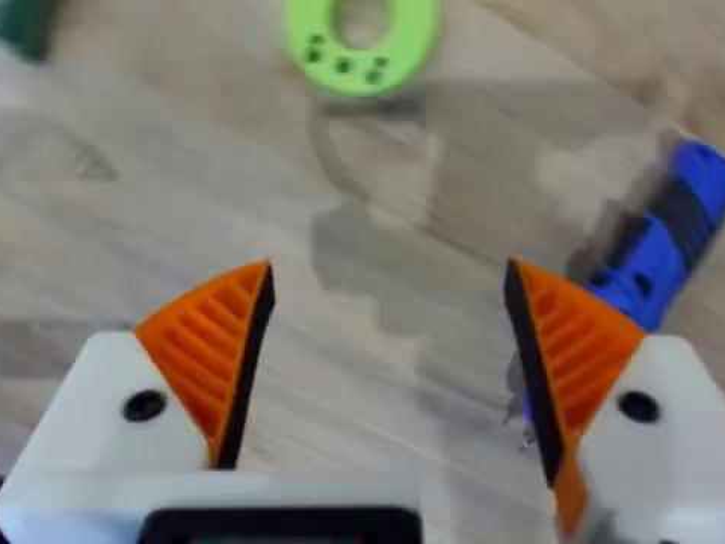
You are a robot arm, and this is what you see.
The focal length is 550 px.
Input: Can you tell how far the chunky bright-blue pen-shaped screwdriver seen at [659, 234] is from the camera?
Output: 12.7 inches.
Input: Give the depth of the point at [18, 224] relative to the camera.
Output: 15.1 inches.
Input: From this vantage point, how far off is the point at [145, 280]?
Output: 15.2 inches.
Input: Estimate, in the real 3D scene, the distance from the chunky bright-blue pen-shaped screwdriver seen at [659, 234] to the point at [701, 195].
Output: 1.3 inches.
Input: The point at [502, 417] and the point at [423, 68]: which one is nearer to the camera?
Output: The point at [423, 68].
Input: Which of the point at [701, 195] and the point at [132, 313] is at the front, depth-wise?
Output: The point at [701, 195].
